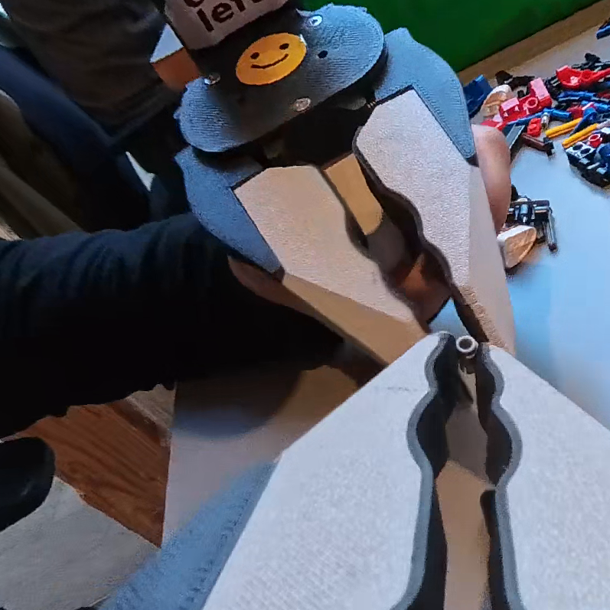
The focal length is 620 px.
**Question:** Estimate the camera's range to pixel column 427, row 223.
**Answer:** Measured from the camera, pixel column 427, row 223 is 17.0 centimetres away.

**Question:** Check which of pixel column 609, row 33 and pixel column 164, row 305 is farther from the camera.
**Answer:** Between pixel column 609, row 33 and pixel column 164, row 305, the one lying at greater depth is pixel column 609, row 33.

**Question:** Which sits further from the lens, pixel column 470, row 254 or pixel column 301, row 86?
**Answer:** Between pixel column 301, row 86 and pixel column 470, row 254, the more distant from the lens is pixel column 301, row 86.

**Question:** Estimate the camera's range to pixel column 592, row 3.
**Answer:** The picture puts pixel column 592, row 3 at a depth of 49.0 centimetres.

**Question:** How far is pixel column 545, row 189 from me, looking through this camera?
**Answer:** From where the picture was taken, pixel column 545, row 189 is about 33.7 centimetres away.

**Question:** Not the pixel distance, the real one: how far is pixel column 427, row 223 from pixel column 545, row 189?
**Answer:** Going straight from pixel column 427, row 223 to pixel column 545, row 189 covers 20.0 centimetres.

**Question:** How far does pixel column 164, row 305 sit from pixel column 609, row 33?
**Answer:** The estimated distance from pixel column 164, row 305 to pixel column 609, row 33 is 35.2 centimetres.

**Question:** What's the straight distance from pixel column 301, row 86 over to pixel column 470, row 254?
**Answer:** A straight line from pixel column 301, row 86 to pixel column 470, row 254 would be 9.0 centimetres long.

